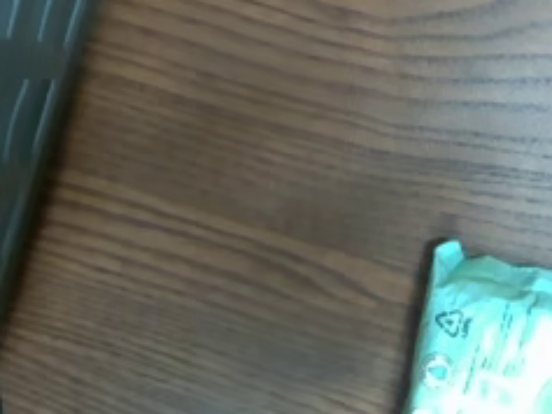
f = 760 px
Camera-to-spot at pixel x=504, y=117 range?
approximately 27.0 cm
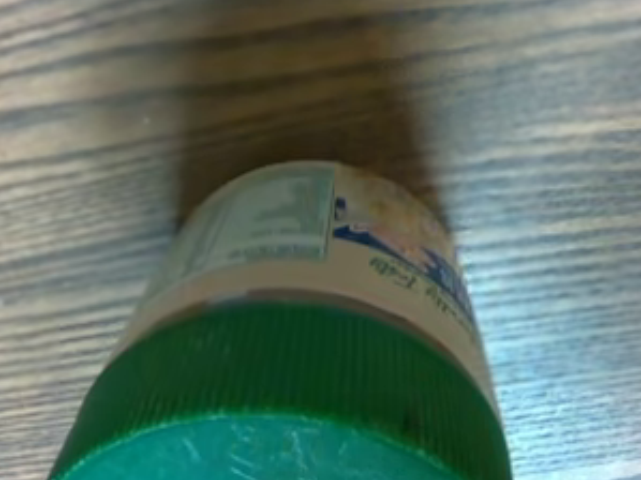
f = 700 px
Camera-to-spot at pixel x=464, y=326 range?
approximately 11.2 cm
